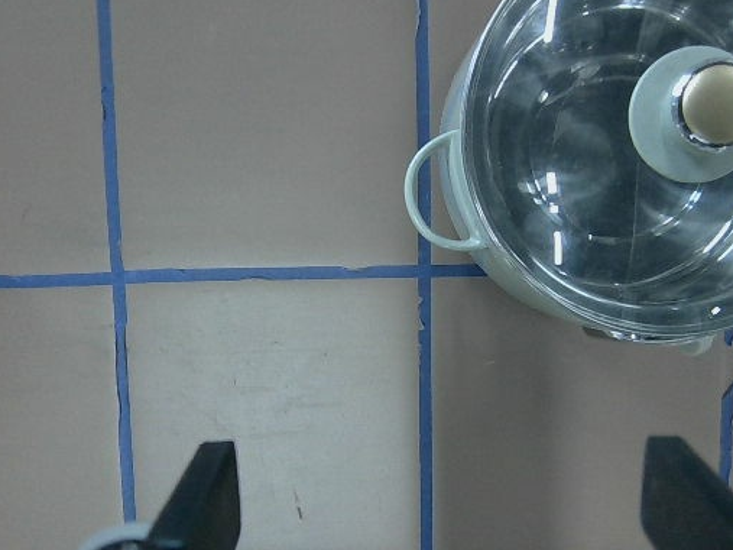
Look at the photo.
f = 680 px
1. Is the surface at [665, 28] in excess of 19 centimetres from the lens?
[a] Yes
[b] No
[a] Yes
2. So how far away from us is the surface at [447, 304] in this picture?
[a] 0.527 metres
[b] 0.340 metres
[a] 0.527 metres
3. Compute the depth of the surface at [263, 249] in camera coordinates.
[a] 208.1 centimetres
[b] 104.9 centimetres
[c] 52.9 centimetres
[c] 52.9 centimetres
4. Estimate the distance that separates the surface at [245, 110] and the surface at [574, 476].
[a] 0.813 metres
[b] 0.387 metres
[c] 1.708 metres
[b] 0.387 metres
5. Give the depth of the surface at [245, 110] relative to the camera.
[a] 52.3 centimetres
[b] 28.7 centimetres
[a] 52.3 centimetres
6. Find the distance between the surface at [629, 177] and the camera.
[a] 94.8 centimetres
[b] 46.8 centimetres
[b] 46.8 centimetres
